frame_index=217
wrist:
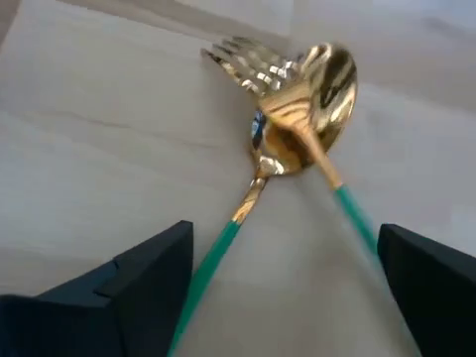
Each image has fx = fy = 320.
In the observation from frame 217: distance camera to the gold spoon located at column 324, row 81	0.128 metres
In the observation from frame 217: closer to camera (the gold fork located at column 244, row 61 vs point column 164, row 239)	point column 164, row 239
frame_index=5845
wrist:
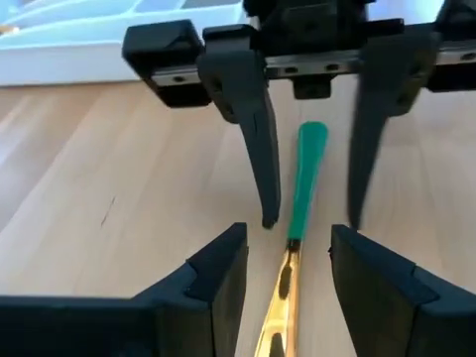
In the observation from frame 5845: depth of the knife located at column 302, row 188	0.205 metres
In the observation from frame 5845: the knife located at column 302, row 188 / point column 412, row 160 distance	0.078 metres
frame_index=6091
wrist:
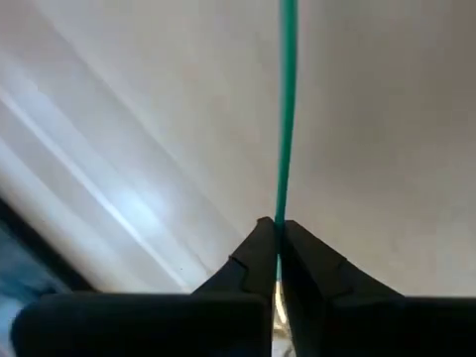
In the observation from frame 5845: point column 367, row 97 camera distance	0.140 metres
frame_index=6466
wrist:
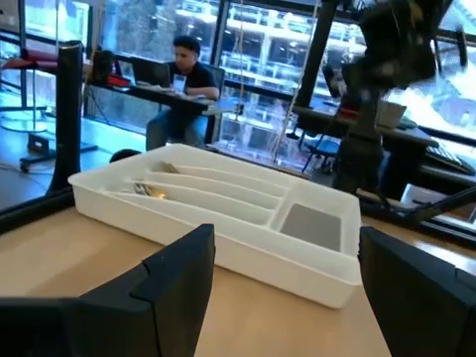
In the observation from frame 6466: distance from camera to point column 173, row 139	2.704 metres
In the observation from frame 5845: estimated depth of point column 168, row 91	0.187 metres
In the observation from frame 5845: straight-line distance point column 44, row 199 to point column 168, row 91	0.139 metres
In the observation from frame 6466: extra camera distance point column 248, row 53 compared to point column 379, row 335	3.004 metres
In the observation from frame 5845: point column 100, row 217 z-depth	0.226 metres
